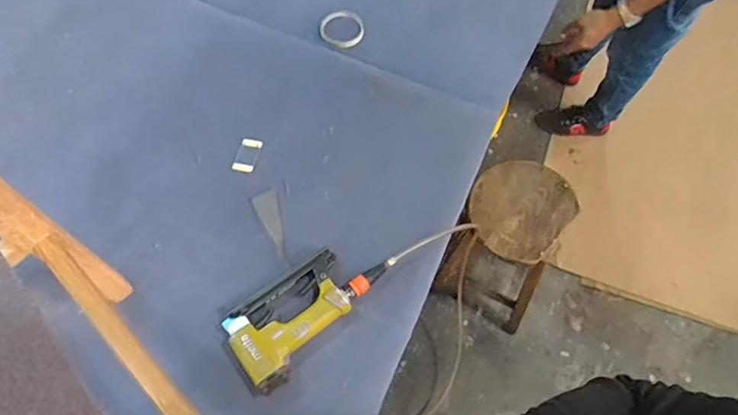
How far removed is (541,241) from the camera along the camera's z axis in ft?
4.112

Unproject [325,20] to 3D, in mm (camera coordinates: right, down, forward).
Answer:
(-91, -395, 1122)

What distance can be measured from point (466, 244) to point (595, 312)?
1.814 feet

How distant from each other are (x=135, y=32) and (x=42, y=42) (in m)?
0.176

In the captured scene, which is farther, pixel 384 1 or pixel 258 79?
pixel 384 1

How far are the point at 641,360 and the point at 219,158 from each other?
1.430 meters

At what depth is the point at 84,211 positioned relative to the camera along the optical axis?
0.864 m

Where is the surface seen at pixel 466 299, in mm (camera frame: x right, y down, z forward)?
(311, 295, 1676)

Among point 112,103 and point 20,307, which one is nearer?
point 20,307

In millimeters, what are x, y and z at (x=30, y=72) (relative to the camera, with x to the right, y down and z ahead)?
(-619, -248, 977)

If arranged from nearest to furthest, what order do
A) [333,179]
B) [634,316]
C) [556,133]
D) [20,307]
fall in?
1. [20,307]
2. [333,179]
3. [634,316]
4. [556,133]

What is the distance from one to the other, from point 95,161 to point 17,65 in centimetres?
27.1

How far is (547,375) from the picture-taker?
1.591 meters

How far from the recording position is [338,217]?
2.878 feet

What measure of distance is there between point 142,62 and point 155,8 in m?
0.125

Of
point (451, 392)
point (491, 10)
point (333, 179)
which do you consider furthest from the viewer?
point (451, 392)

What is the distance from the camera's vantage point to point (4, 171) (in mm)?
888

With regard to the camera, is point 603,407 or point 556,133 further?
point 556,133

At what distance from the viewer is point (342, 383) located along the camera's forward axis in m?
0.753

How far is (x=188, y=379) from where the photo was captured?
2.445 ft

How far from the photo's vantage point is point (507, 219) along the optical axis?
4.166 feet

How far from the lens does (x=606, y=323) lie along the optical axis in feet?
5.421

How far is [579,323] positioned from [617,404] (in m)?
1.415
